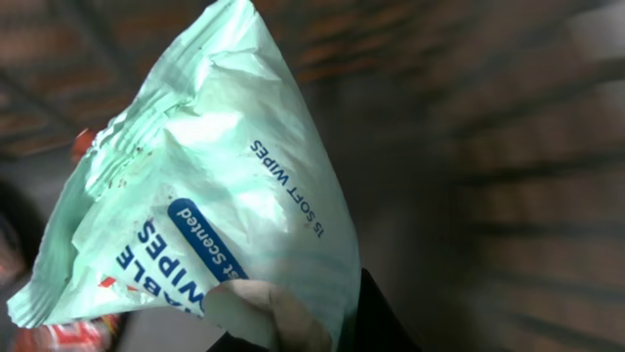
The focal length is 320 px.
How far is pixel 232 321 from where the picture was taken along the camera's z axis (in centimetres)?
6.3

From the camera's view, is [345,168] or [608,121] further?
[345,168]

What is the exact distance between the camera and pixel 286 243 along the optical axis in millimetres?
76

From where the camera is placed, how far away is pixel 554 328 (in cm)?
19.4

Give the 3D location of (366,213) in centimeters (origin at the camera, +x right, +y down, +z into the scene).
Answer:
(3.4, 2.4, 20.8)

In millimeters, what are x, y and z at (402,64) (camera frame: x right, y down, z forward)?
(58, -74, 209)

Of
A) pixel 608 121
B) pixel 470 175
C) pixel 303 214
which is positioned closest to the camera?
pixel 303 214

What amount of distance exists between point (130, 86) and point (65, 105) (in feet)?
0.087

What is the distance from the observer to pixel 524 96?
172 millimetres

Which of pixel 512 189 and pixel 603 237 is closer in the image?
pixel 603 237

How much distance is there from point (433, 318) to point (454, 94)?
15.0 cm

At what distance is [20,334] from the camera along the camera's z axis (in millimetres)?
158

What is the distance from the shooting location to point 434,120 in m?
0.221

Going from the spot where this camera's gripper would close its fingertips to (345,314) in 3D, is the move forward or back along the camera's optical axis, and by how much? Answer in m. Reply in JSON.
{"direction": "back", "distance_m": 0.022}

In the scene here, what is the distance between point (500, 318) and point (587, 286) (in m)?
0.060

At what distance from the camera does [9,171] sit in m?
0.161

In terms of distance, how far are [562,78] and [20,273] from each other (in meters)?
0.278

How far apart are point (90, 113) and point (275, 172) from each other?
0.383 ft

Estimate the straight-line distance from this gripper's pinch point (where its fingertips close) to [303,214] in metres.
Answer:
0.030

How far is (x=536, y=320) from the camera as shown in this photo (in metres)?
0.204

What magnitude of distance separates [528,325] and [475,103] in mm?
150

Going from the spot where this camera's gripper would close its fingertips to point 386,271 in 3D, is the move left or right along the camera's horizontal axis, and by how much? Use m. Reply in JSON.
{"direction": "right", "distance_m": 0.047}

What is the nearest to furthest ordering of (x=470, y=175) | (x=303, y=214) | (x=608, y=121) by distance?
(x=303, y=214) < (x=608, y=121) < (x=470, y=175)

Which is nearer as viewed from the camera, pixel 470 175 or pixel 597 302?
pixel 597 302

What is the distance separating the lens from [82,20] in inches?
3.68

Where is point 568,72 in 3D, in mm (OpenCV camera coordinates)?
(121, -49, 149)

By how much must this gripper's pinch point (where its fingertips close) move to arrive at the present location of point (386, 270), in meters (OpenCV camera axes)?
(0.047, 0.027, 0.111)
